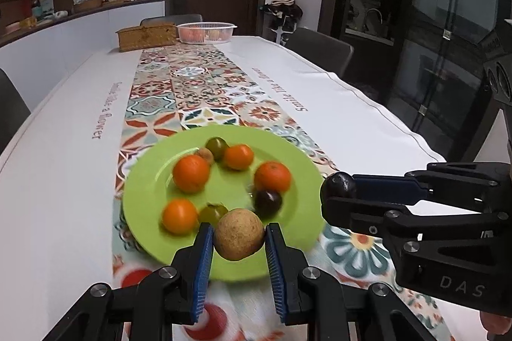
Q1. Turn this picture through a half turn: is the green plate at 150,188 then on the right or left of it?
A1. right

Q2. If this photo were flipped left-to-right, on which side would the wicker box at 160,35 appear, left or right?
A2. right

